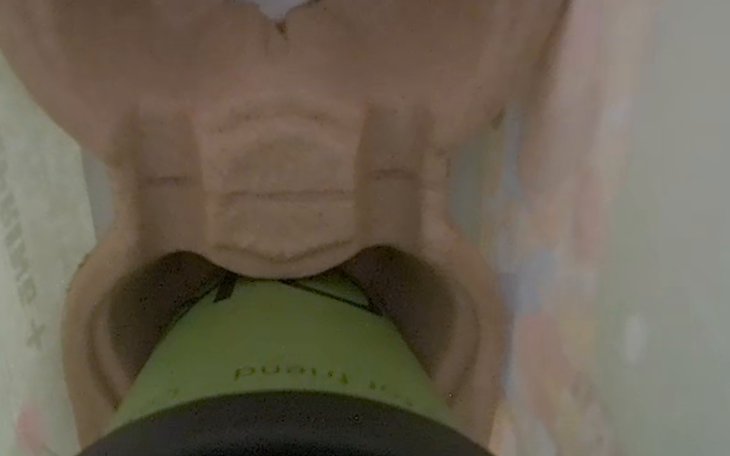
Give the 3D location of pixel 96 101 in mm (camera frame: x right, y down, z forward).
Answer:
(-53, -23, 119)

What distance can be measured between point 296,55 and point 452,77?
0.031 m

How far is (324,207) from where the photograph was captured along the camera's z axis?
132 millimetres

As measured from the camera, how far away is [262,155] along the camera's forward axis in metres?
0.125

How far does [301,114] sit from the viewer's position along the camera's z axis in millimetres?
125

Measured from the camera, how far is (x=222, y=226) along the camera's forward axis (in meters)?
0.129

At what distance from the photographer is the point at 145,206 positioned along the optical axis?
0.126m

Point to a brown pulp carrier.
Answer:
(261, 40)

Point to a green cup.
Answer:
[281, 359]

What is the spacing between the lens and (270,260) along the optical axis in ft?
0.432

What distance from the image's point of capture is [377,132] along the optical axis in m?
0.131

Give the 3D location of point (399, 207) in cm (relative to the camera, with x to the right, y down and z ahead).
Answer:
(0.7, -0.3, 13.9)

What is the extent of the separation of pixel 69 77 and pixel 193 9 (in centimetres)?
3.1

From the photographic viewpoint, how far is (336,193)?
0.132 m
